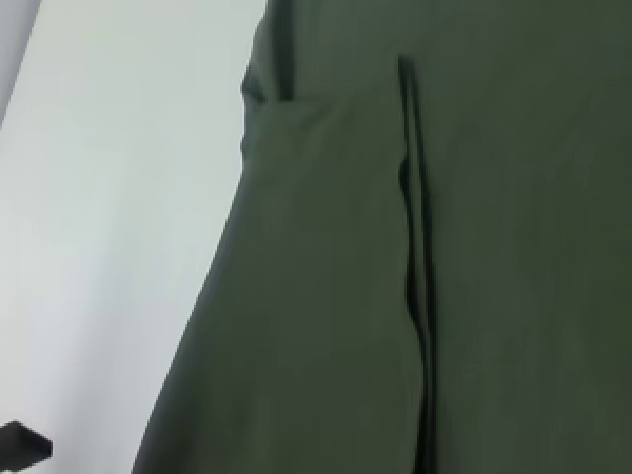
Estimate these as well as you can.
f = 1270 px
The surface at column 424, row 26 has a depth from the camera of 49.3 cm.
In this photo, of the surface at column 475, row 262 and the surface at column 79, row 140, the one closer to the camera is the surface at column 475, row 262.
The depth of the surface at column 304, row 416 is 48.6 cm.
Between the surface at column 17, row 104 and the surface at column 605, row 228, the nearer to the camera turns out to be the surface at column 605, row 228.
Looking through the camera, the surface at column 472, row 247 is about 43.7 cm away.
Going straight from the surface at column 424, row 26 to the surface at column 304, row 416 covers 15.6 cm.
